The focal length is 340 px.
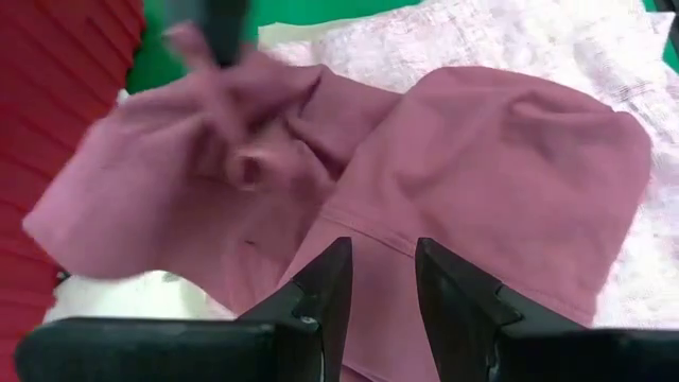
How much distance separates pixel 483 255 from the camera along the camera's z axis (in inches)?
4.42

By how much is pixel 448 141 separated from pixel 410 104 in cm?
2.1

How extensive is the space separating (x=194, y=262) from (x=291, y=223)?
0.143 ft

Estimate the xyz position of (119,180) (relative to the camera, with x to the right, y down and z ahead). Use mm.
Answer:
(-81, -5, 123)

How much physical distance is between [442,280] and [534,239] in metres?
0.050

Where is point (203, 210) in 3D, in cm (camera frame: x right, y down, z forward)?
(-5.5, 0.7, 13.6)

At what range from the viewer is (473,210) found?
116 mm

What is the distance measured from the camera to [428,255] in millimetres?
91

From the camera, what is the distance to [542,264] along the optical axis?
11.0cm

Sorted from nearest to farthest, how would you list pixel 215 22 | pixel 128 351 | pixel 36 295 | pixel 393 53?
pixel 128 351
pixel 215 22
pixel 393 53
pixel 36 295

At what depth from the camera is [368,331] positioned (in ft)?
0.363

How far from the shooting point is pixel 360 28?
0.206 metres

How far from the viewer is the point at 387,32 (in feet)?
0.645

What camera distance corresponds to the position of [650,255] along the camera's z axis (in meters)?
0.129

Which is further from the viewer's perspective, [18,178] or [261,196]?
[18,178]

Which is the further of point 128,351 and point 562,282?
point 562,282

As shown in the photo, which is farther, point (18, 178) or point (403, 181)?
point (18, 178)

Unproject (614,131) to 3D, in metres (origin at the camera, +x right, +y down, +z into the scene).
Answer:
(0.094, -0.022, 0.117)

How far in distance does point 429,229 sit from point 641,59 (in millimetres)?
126

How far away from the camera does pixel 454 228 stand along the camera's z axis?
0.115m

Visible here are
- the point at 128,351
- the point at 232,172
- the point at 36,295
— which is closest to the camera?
the point at 128,351

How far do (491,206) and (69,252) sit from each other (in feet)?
0.495

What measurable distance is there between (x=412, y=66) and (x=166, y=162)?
127mm
